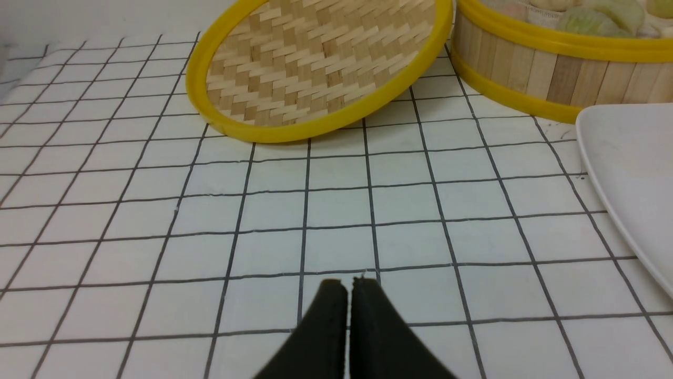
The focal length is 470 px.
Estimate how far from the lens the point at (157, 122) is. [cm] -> Roughly 43.9 cm from the viewpoint.
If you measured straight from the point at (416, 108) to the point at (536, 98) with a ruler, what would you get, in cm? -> The distance is about 9.9 cm.
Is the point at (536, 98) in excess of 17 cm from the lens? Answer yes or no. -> yes
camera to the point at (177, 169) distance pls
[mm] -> Depth: 384 mm.
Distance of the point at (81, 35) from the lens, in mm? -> Estimated at 593 mm.
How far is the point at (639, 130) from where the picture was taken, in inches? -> Depth: 14.2 in.
